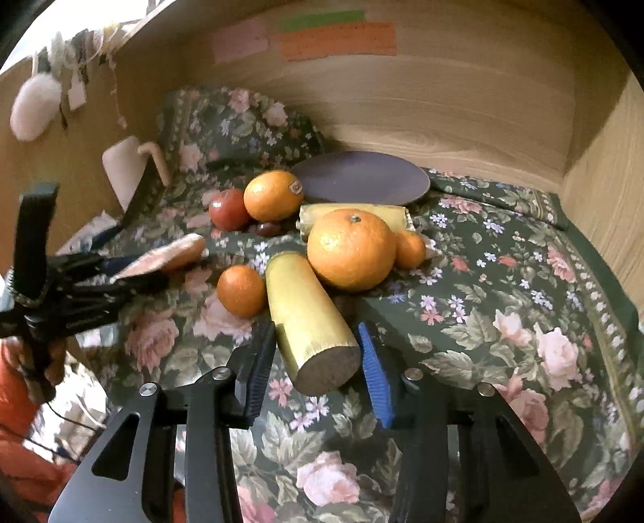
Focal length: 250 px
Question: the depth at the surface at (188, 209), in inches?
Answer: Roughly 12.8 inches.

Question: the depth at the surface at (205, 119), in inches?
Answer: Roughly 13.6 inches.

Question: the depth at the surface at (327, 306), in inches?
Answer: Roughly 4.7 inches.

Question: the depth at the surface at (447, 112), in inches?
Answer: Roughly 11.7 inches.

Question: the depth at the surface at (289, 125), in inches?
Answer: Roughly 14.8 inches.

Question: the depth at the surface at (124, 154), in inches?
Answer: Roughly 11.7 inches.

